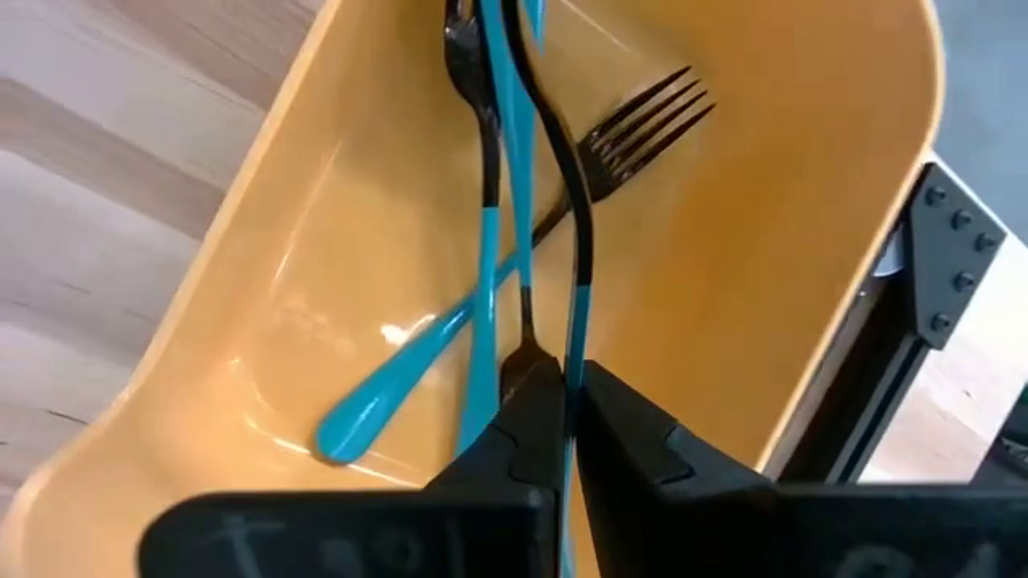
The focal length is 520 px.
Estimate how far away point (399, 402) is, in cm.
18.0
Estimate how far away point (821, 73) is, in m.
0.147
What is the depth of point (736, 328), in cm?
15.5
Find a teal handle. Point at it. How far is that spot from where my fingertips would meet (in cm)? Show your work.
Where the fingertips would meet: at (574, 379), depth ≈ 10.9 cm
Teal handle: at (350, 426), depth ≈ 17.6 cm
Forward = object depth − fingertip depth = 17.6 − 10.9 = 6.7 cm
Right of the fingertips ≈ -6.9 cm
Down from the fingertips ≈ 2.7 cm
Straight-line distance = √(forward² + right² + down²) = √(6.7² + (-6.9)² + 2.7²) = 10.0 cm
